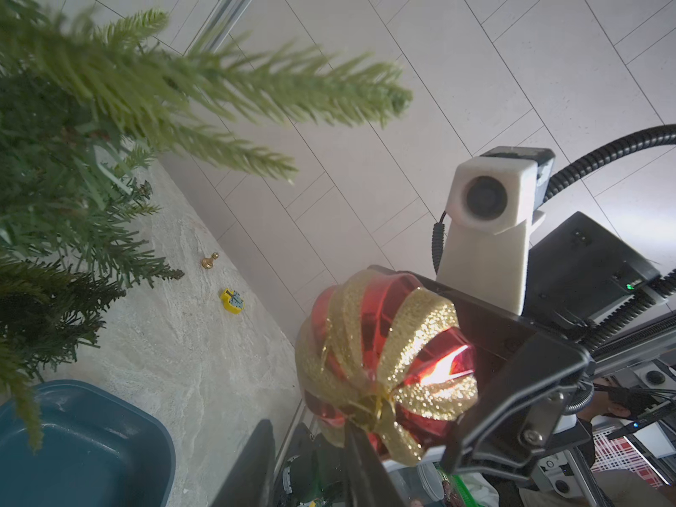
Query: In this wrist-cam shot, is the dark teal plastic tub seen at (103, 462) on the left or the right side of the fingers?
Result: With the gripper as reference, the dark teal plastic tub seen at (103, 462) sits to the left.
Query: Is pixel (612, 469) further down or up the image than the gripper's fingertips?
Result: In the image, pixel (612, 469) appears further down.
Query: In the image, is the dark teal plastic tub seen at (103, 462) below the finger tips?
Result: Yes.
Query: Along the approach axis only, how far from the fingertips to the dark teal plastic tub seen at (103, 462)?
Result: Counting only the direction the gripper points, the dark teal plastic tub seen at (103, 462) is ahead of the jaw tips by 0.12 metres.
